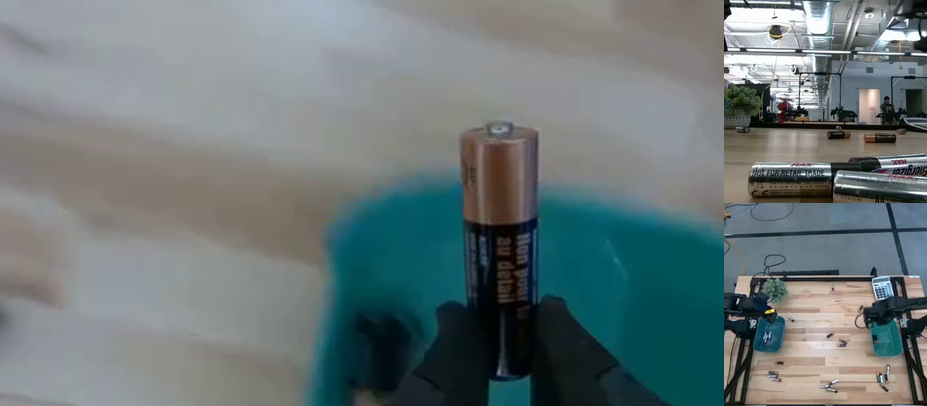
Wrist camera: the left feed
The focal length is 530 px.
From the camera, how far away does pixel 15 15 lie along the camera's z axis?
0.22m

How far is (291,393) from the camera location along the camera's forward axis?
9.41 inches

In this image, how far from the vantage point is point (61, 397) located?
24.2 cm

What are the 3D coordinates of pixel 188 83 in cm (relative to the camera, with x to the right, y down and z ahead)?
(-6.7, -4.6, 22.2)

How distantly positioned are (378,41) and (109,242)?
0.452 ft

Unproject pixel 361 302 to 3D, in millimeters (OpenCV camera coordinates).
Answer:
(0, 43, 228)

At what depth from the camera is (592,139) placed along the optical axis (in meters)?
0.22

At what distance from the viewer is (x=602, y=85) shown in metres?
0.21

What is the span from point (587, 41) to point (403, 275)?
0.12 m

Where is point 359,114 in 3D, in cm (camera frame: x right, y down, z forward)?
(0.0, -3.6, 22.1)

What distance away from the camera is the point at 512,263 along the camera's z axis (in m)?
0.09

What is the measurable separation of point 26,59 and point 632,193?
0.25 m

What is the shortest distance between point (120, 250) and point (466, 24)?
17.0cm

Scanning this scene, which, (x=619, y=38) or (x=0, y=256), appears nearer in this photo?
(x=619, y=38)

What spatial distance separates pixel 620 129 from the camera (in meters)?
0.22

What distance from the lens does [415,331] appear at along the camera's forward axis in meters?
0.23

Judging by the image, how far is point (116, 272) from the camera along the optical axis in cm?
23.3

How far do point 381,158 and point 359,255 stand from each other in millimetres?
41

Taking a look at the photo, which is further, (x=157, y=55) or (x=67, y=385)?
(x=67, y=385)

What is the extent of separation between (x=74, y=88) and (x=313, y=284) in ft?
0.39
